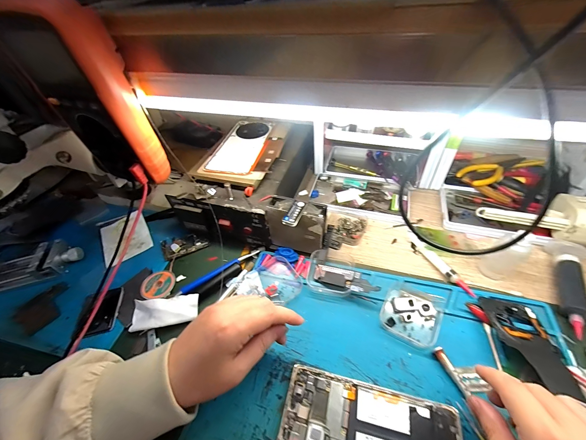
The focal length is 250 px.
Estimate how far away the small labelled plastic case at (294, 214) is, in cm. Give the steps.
Opposite edges: (299, 200), (287, 225)
True size ≈ 3.7 cm
Size in pixels = √((299 − 287)² + (225 − 200)²) = 28 px
Depth = focal length × true size / size in pixels = 250 × 3.7 / 28 = 33.0 cm
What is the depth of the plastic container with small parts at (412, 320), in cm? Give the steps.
Opposite edges: (381, 307), (440, 327)
True size ≈ 7.8 cm
Size in pixels = √((440 − 381)² + (327 − 307)²) = 62 px
Depth = focal length × true size / size in pixels = 250 × 7.8 / 62 = 31.5 cm
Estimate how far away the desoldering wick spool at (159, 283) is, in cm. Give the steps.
Opposite edges: (141, 284), (174, 284)
True size ≈ 4.8 cm
Size in pixels = 174 − 141 = 33 px
Depth = focal length × true size / size in pixels = 250 × 4.8 / 33 = 36.4 cm
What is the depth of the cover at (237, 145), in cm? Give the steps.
Opposite edges: (203, 169), (271, 126)
True size ≈ 13.7 cm
Size in pixels = √((271 − 203)² + (169 − 126)²) = 80 px
Depth = focal length × true size / size in pixels = 250 × 13.7 / 80 = 42.8 cm
